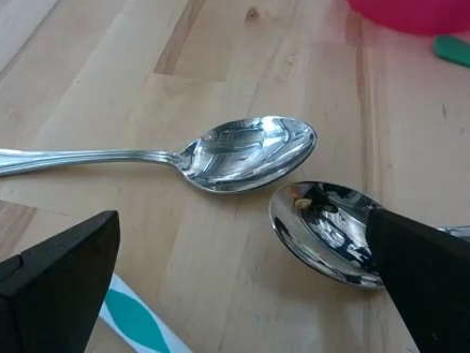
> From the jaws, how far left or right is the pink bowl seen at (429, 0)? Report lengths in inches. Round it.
Right: 4 in
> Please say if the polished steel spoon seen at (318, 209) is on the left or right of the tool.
Right
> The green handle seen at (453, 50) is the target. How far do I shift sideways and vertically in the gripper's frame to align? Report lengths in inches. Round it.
Right: 5 in, up: 2 in
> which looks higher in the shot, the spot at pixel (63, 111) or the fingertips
The spot at pixel (63, 111)
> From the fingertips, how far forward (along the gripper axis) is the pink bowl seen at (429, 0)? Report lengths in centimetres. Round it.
12 cm
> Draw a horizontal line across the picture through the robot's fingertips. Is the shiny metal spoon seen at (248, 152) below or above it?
Above
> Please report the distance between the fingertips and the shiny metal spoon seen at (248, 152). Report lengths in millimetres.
48 mm
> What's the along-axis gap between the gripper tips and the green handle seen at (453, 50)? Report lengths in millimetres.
118 mm
